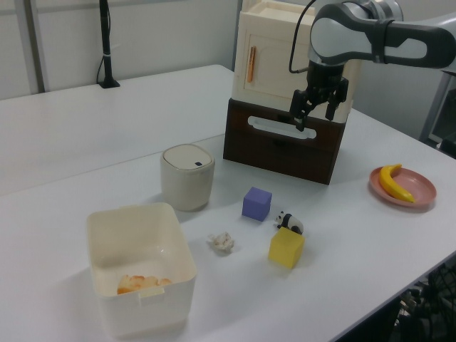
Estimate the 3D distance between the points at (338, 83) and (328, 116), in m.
0.13
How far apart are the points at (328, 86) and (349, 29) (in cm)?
22.6
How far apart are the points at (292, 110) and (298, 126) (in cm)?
4.7
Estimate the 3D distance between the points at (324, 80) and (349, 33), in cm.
21.3
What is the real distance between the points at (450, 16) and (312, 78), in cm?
33.5
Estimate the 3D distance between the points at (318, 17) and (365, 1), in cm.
9.5
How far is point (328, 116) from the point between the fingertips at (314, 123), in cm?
4.5
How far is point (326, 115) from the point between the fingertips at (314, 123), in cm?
4.5
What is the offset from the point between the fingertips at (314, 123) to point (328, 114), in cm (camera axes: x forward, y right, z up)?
1.2, 3.7, 2.4
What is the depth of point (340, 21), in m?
0.73
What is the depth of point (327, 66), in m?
0.93
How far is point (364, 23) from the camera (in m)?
0.70
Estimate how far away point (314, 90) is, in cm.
95.3
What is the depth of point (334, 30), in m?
0.73
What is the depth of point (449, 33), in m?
0.62
